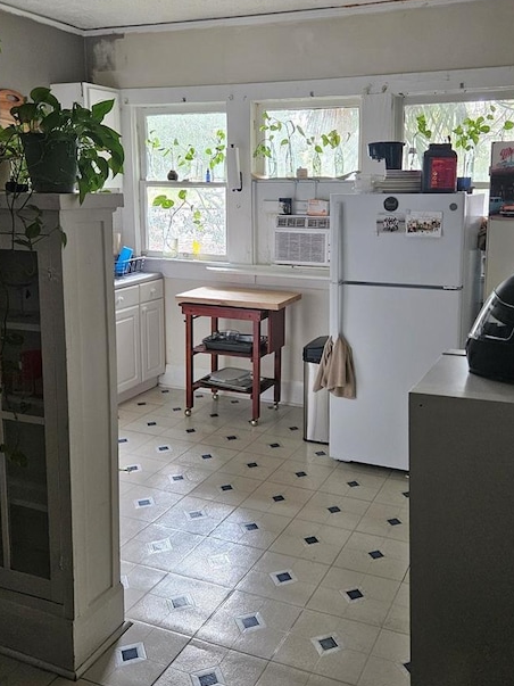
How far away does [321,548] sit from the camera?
296 centimetres

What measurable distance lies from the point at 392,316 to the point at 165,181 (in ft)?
7.86

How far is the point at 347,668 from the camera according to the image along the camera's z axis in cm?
224

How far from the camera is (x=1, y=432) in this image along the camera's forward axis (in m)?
2.23

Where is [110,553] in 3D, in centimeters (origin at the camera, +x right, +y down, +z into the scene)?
(-51, 73, 238)

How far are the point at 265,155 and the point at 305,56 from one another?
730 millimetres

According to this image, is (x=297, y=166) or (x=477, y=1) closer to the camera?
(x=477, y=1)

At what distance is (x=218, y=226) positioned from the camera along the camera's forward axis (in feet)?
16.3

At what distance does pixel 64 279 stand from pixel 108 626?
1.24 meters

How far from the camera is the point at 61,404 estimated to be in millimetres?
2103

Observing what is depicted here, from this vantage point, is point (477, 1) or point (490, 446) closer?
point (490, 446)

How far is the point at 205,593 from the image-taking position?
8.73 ft

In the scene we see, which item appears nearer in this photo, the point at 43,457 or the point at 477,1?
the point at 43,457

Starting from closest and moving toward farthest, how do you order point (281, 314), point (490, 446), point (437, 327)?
point (490, 446)
point (437, 327)
point (281, 314)

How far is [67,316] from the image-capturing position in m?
2.03

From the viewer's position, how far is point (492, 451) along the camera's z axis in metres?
1.30

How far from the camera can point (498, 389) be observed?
1.35 metres

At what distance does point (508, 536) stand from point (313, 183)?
138 inches

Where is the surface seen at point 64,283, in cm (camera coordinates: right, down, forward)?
(-58, -18, 200)

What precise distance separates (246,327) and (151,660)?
2905 mm

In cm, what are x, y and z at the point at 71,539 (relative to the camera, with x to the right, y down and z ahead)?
(-59, 62, 217)

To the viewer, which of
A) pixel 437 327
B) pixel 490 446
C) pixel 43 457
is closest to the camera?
pixel 490 446

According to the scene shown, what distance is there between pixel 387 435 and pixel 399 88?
2.18 meters
